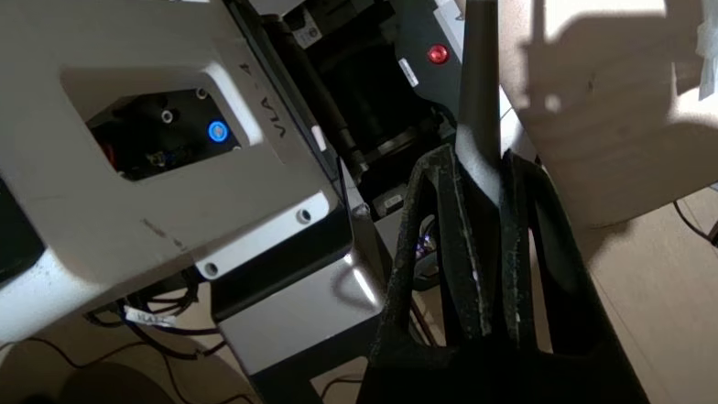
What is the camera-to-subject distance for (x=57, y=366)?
168.3 centimetres

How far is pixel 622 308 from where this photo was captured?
1.060 meters

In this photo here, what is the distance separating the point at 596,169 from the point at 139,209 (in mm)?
218

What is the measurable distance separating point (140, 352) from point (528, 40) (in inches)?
58.41

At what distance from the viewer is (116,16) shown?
0.341m

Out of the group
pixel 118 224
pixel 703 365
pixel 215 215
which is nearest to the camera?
pixel 118 224

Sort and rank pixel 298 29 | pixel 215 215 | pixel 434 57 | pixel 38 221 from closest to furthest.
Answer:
pixel 38 221, pixel 215 215, pixel 434 57, pixel 298 29

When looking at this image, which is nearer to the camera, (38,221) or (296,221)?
(38,221)

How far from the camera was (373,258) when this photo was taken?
461mm

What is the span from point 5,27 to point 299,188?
0.200 meters

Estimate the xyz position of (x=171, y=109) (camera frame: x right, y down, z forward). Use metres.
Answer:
(-0.148, -0.075, 0.492)

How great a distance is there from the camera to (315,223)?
1.524ft

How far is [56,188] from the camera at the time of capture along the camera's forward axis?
0.251m

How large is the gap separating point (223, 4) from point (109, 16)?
0.447 feet

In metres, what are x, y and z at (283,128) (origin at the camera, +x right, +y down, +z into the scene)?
(-0.054, -0.054, 0.442)

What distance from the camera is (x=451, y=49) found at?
796mm

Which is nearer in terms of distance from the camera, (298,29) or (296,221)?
(296,221)

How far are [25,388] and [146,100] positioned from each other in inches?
60.75

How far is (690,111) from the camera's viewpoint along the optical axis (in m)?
0.257

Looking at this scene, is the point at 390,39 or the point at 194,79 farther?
the point at 390,39

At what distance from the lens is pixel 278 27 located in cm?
55.5

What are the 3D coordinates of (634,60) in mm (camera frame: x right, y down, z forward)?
(128, -66, 260)

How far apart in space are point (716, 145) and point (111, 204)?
0.900 feet
